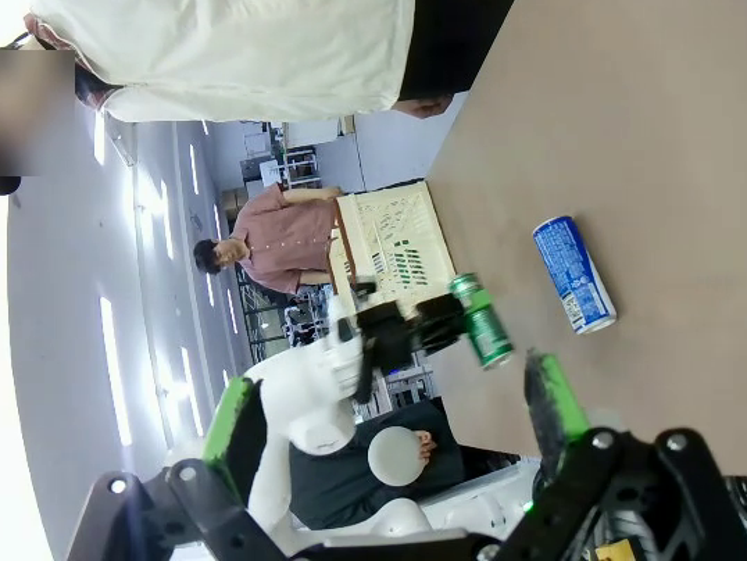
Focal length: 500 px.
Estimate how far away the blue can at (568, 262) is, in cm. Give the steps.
Actual size: about 14.0 cm
Edge pixels: (549, 219), (598, 330)
Size in the image = sqrt((598 - 549)^2 + (330 - 219)^2) = 121 px
Depth = focal length * actual size / size in the image = 500 * 14.0 / 121 = 57.9 cm
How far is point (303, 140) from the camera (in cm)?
505.9
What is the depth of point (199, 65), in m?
0.634
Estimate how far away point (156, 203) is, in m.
4.504
